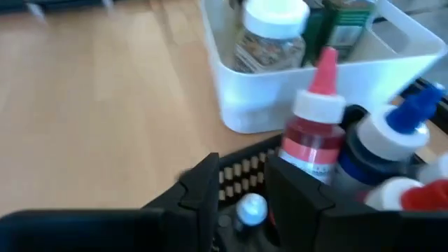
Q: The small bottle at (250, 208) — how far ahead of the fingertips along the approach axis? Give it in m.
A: Along the tool axis, the small bottle at (250, 208) sits beyond the tool tip by 0.020 m.
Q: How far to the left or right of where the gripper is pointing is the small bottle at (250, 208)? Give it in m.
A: The left/right displacement of the small bottle at (250, 208) relative to the tool tip is 0.007 m right.
